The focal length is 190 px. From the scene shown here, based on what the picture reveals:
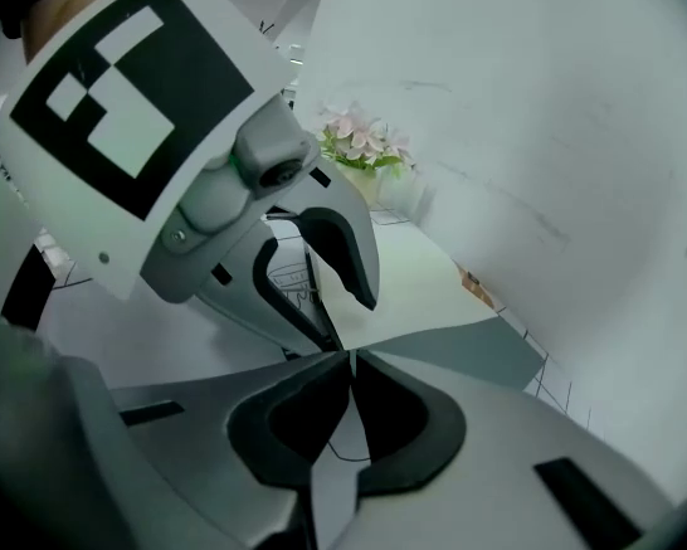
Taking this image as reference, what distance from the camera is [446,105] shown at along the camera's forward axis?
0.845 ft

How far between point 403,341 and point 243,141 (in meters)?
0.195

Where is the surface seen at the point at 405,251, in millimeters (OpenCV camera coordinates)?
(103, -39, 301)

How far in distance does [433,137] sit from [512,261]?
0.285m

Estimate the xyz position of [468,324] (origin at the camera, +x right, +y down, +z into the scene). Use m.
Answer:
(0.156, 0.064, 0.208)

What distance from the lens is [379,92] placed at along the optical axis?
382 mm

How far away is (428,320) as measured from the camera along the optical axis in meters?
0.205

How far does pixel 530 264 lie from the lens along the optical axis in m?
0.216

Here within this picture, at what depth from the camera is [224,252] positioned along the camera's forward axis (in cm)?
9.4

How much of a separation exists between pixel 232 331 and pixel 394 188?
1.460 ft

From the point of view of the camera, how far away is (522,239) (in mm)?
220

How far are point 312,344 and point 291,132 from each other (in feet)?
0.424

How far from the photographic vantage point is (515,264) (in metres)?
0.237

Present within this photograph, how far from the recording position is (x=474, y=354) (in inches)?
6.79

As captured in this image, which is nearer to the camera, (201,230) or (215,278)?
(201,230)

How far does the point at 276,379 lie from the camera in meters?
0.057

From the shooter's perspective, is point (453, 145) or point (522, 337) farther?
point (453, 145)

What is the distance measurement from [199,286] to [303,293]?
0.116 m

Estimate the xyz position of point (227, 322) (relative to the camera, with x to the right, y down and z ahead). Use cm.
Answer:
(-10.6, 4.5, 15.8)

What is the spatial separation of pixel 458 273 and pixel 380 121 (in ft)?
0.914

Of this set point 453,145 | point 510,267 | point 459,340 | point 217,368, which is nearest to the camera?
point 217,368

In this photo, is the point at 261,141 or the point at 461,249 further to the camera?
the point at 461,249

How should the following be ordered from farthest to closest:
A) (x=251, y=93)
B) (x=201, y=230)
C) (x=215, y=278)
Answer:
(x=215, y=278), (x=201, y=230), (x=251, y=93)
